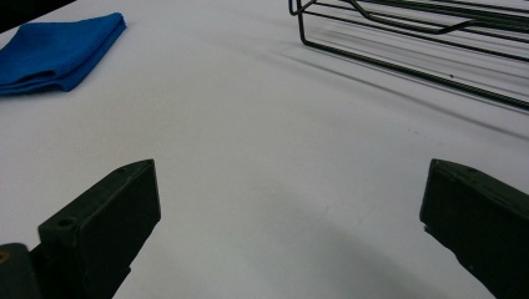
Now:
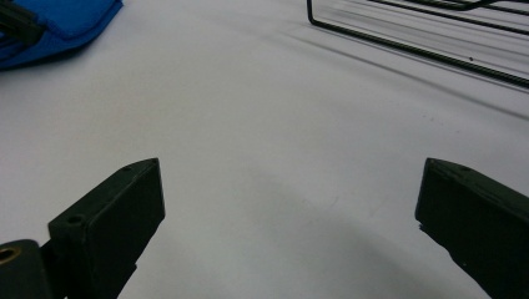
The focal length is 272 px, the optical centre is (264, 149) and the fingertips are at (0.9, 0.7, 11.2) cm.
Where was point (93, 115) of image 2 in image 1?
[96, 131]
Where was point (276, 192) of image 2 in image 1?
[270, 202]
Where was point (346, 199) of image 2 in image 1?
[336, 209]
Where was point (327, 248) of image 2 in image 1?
[319, 255]
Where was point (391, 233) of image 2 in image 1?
[379, 241]
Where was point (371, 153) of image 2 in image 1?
[360, 165]
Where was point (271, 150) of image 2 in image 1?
[266, 162]
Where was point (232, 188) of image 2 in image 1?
[228, 199]
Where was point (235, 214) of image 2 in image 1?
[231, 224]
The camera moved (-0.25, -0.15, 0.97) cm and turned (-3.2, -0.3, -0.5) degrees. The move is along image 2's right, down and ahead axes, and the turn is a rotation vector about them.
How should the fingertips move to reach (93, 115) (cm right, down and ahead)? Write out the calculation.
In image 1: (96, 131)
Lens distortion: small
Corrected for the turn = (96, 131) rotated by (3.2, 0.3, 0.5) degrees = (97, 114)
Shift in x = 97 - 93 = 4 px, too small to triangulate
Estimated depth ~ 23.0 cm
Right of the camera = (x - centre x) * depth / focal length = (93 - 264) * 23.0 / 272 = -14.5 cm
Down from the camera = (y - centre y) * depth / focal length = (115 - 149) * 23.0 / 272 = -2.9 cm
From the fingertips = (right, down, depth) - fingertips = (-14.5, -2.9, 23.0) - (0.9, 0.7, 11.2) = (-15.4, -3.6, 11.8) cm
Is that point where the fingertips would close? no
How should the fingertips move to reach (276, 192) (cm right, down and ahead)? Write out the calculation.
In image 1: (270, 202)
Lens distortion: small
Corrected for the turn = (270, 202) rotated by (3.2, 0.3, 0.5) degrees = (271, 186)
Shift in y = 186 - 192 = -6 px, too small to triangulate
Estimated depth ~ 15.5 cm
Right of the camera = (x - centre x) * depth / focal length = (276 - 264) * 15.5 / 272 = 0.7 cm
Down from the camera = (y - centre y) * depth / focal length = (192 - 149) * 15.5 / 272 = 2.5 cm
From the fingertips = (right, down, depth) - fingertips = (0.7, 2.5, 15.5) - (0.9, 0.7, 11.2) = (-0.2, 1.8, 4.3) cm
Is that point where the fingertips would close? no
